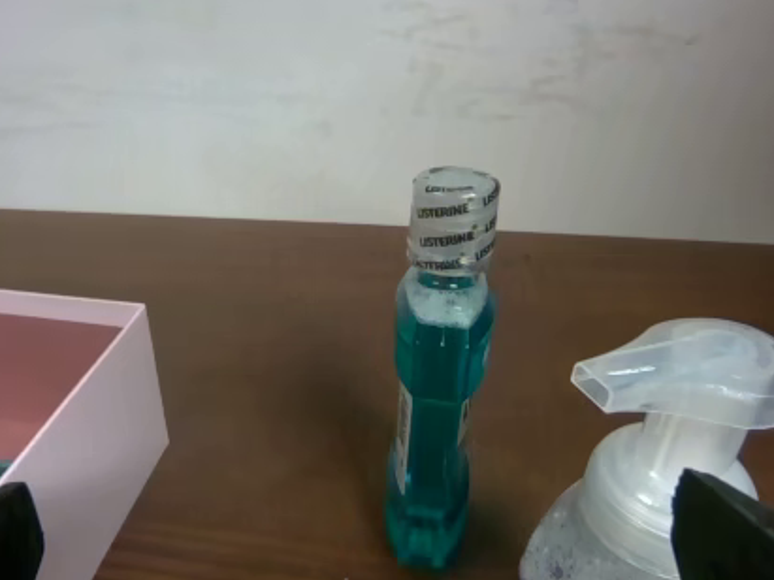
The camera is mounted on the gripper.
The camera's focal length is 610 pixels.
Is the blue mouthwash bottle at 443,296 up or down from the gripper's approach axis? Down
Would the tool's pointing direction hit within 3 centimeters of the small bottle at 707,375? No
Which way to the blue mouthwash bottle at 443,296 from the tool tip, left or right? Right
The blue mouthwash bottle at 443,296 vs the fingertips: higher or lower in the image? Higher
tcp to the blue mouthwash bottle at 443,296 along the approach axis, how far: 12.5 centimeters
